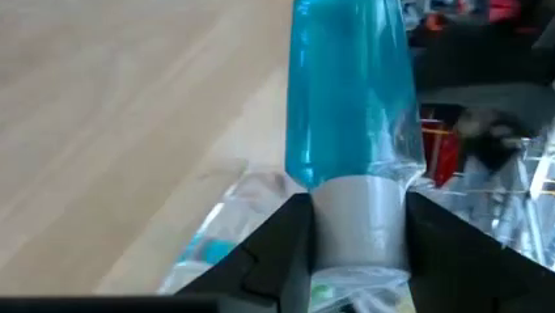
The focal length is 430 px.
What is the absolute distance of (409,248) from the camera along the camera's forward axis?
0.299 ft

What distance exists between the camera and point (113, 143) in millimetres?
208

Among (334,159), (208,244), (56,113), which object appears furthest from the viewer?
(208,244)

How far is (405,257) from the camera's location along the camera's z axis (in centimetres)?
9.1

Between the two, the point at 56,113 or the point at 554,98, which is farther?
the point at 56,113

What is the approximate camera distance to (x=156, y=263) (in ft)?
0.851

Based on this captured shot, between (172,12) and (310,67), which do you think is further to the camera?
(172,12)

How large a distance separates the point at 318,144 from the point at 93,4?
131 millimetres

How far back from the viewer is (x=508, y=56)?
0.161 metres

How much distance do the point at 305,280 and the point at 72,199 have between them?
0.142 metres

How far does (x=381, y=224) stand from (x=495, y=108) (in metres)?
0.094

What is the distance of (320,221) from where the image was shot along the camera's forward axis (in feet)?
0.316

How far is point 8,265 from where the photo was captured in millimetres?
166

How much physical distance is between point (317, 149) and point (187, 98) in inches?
6.84

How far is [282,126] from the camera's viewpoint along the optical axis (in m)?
0.445

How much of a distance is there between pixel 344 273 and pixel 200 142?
0.210 m

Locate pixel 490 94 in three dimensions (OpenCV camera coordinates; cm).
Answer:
(7.8, -2.3, 14.8)

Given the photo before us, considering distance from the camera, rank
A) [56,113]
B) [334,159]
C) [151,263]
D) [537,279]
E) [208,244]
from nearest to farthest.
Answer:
[537,279]
[334,159]
[56,113]
[151,263]
[208,244]

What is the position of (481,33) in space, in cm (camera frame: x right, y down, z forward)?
(8.5, -5.1, 16.7)

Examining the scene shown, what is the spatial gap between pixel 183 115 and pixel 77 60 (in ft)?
0.287

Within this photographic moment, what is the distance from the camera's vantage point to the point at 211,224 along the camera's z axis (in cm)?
32.0

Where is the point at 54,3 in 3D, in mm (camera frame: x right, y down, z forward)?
(-84, -58, 165)

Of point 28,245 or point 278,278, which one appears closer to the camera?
point 278,278
